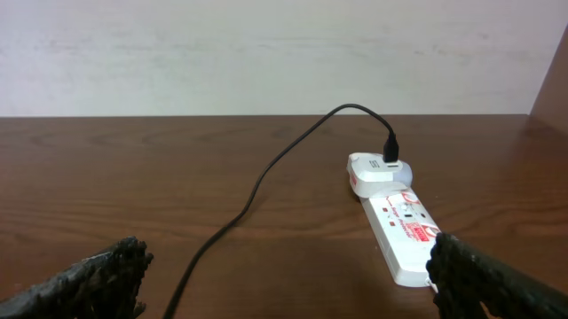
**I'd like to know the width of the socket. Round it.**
6 cm.

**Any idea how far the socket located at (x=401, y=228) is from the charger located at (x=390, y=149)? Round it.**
10 cm.

